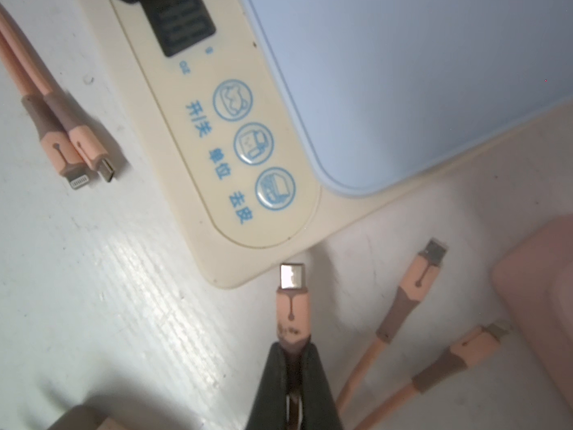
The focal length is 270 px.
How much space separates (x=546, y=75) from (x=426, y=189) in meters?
0.04

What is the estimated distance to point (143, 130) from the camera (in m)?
0.10

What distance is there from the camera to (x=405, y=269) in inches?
4.00

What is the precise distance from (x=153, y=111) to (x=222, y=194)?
0.04 meters

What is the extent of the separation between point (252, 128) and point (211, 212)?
1.28 inches

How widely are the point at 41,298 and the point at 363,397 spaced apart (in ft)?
0.41

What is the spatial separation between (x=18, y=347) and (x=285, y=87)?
0.13 metres

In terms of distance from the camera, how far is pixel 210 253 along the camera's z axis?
0.339 ft

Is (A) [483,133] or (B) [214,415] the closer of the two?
(A) [483,133]

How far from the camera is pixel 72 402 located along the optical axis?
10.6 cm

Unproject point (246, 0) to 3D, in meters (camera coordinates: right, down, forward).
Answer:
(-0.012, -0.060, 0.079)

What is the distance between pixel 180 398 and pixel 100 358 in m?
0.03

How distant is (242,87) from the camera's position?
9.8 cm

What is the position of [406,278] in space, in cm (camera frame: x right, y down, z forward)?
(4.5, 2.2, 10.2)

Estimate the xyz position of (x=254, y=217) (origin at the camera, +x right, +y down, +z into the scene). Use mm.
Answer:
(-11, 1, 99)

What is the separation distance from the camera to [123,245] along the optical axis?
0.344ft

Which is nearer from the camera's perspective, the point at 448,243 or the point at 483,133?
the point at 483,133

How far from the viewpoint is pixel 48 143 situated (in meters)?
0.10

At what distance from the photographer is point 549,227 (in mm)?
98

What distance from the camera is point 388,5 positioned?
7.7cm

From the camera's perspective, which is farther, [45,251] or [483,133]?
[45,251]
